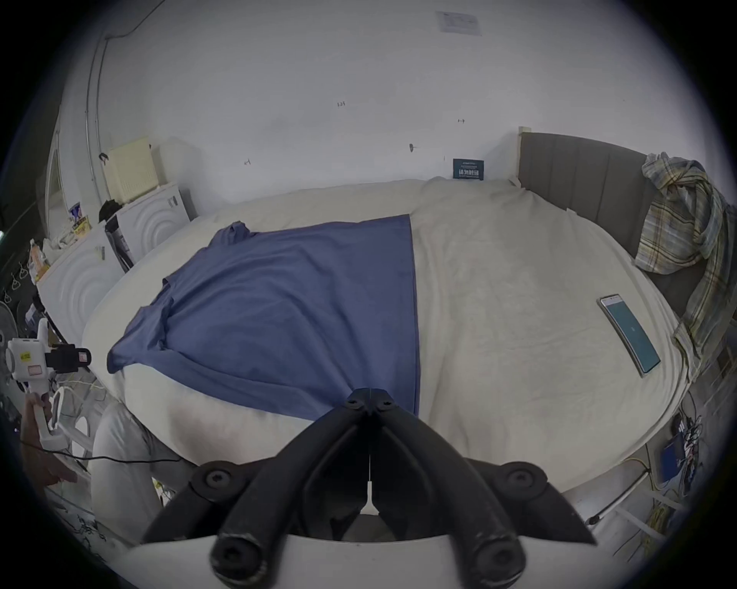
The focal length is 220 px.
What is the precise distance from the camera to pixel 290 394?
0.686 feet

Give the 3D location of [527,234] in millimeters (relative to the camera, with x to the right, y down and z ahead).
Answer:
(372, -140, 410)

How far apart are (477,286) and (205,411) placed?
1.360ft

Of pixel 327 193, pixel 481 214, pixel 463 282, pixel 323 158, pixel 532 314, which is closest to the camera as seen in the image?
pixel 532 314

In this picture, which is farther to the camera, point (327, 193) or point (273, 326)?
point (327, 193)

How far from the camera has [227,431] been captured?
17.5 centimetres

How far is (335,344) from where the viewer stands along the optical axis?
256mm

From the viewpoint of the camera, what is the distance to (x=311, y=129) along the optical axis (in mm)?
939

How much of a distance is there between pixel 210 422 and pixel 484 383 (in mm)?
311

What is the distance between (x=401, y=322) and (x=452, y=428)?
142 mm

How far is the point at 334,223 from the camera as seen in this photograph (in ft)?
1.775

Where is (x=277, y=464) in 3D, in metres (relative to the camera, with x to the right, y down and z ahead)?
(-0.028, 0.052, 0.050)

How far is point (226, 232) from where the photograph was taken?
544mm

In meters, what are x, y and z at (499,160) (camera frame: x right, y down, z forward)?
(0.719, -0.734, 0.907)

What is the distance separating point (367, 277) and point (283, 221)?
0.443 meters

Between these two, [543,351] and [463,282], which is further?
[463,282]

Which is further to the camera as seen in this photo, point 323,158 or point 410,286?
point 323,158

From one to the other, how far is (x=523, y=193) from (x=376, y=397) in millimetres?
990

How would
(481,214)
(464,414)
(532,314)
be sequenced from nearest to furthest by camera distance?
(464,414) → (532,314) → (481,214)

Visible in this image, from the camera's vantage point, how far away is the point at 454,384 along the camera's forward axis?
0.200m

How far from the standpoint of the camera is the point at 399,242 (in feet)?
1.411

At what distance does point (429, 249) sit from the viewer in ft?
1.318

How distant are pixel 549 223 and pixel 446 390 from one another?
1.865ft
